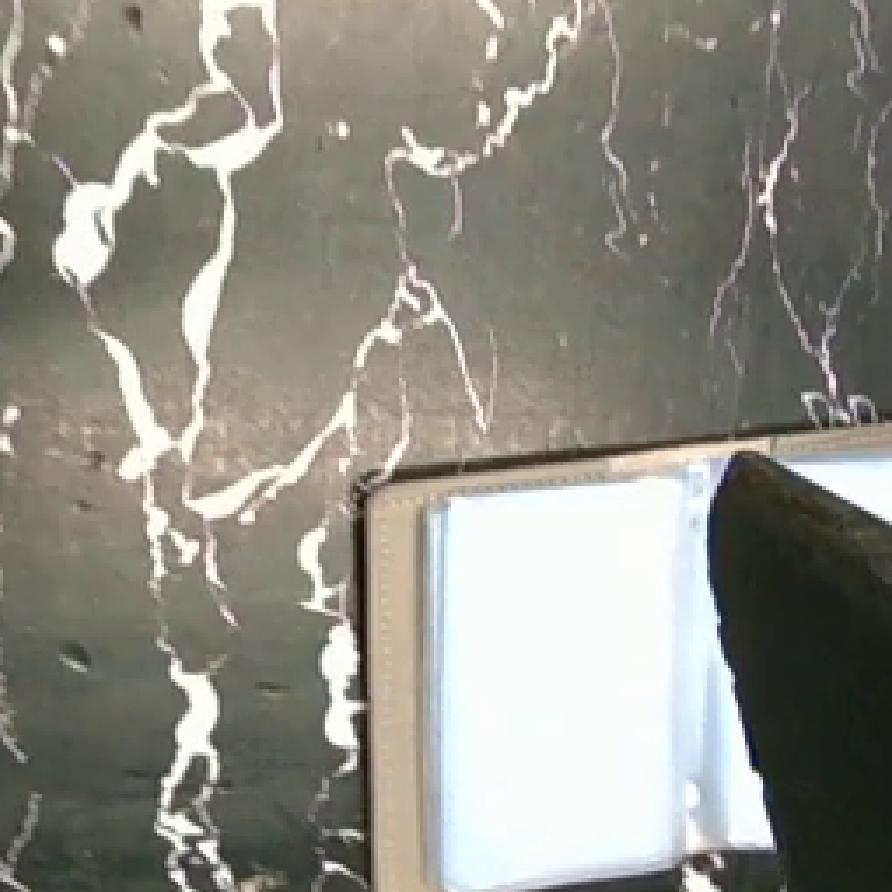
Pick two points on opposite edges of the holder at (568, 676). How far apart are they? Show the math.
Actual size ≈ 10.3 cm
Edge pixels: (659, 445), (702, 856)
Apparent size = √((702 - 659)² + (856 - 445)²) = 413 px
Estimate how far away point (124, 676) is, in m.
0.295
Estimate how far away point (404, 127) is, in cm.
29.4
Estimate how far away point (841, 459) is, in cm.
32.8
